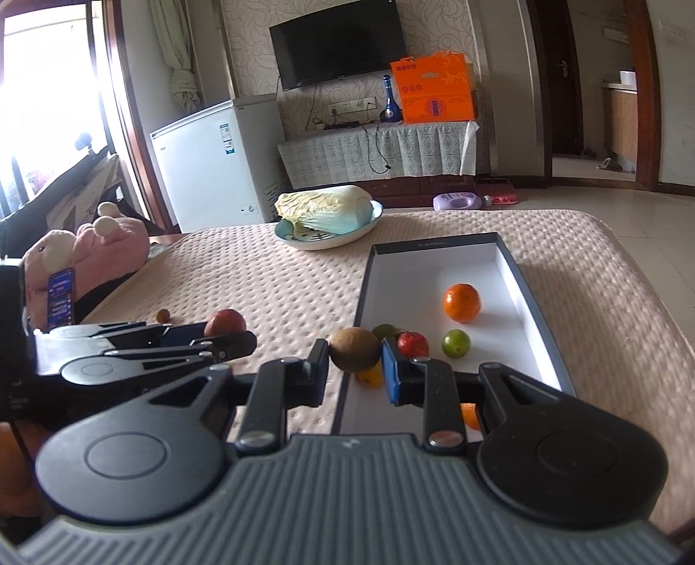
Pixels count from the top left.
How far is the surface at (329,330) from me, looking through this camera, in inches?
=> 14.3 inches
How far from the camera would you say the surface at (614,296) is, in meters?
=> 0.292 meters
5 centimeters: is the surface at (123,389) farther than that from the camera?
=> Yes
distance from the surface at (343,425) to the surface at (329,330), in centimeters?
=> 15.1 centimeters
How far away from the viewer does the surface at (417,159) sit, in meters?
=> 1.754 meters
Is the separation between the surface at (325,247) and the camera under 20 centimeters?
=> No
